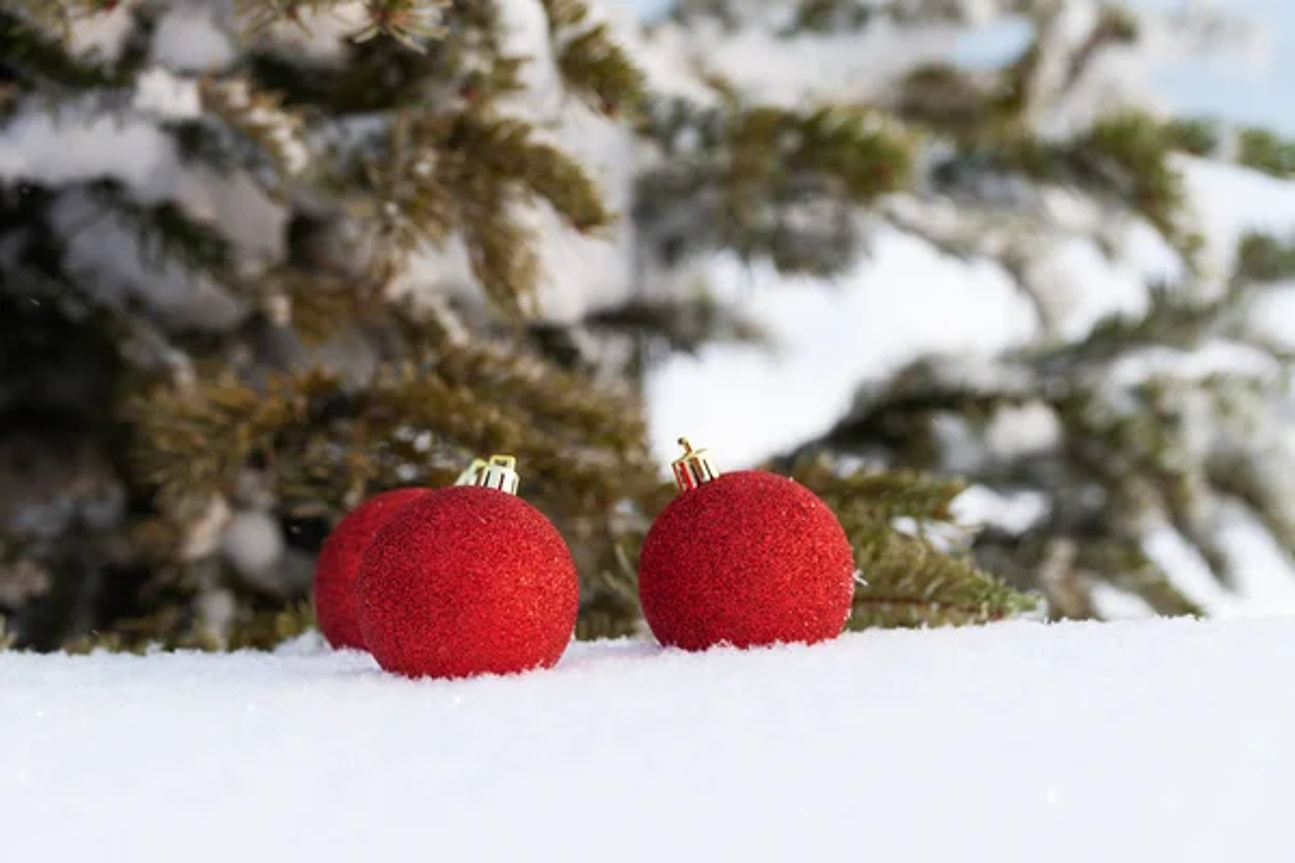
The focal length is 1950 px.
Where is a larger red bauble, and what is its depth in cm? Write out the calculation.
Pixel: (467, 587)
Edges: (361, 596), (575, 577)
Size in the image = sqrt((575 - 361)**2 + (596 - 577)**2) = 215 px
True size ~ 6.0 cm
Distance = focal length * true size / size in the image = 1950 * 6.0 / 215 = 54.4 cm
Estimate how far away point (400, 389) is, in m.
0.68
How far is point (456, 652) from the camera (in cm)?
54.1
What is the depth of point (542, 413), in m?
0.72
